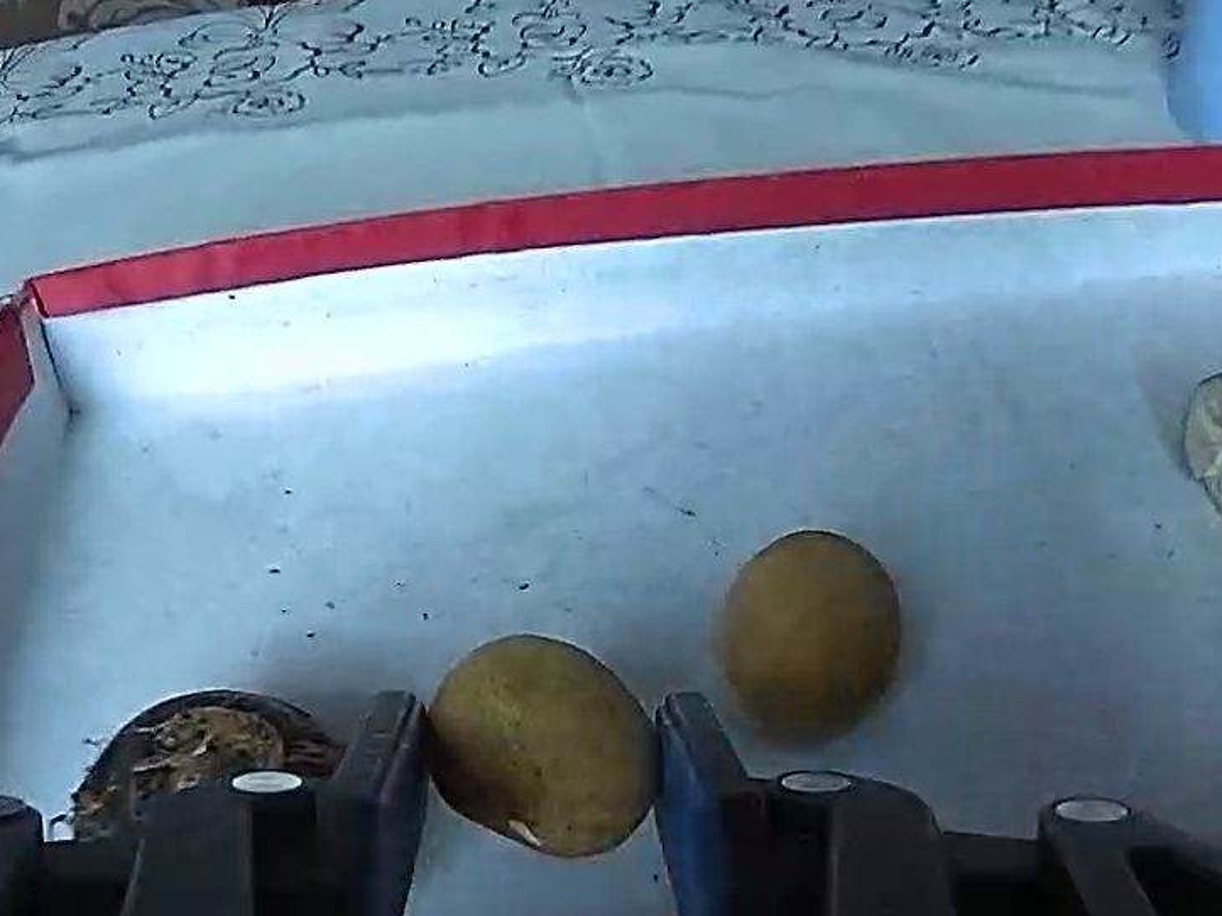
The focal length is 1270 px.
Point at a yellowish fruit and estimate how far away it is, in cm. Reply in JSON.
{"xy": [546, 747], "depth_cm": 14.2}
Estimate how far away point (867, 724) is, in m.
0.189
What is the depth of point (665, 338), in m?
0.277
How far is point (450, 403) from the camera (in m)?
0.265
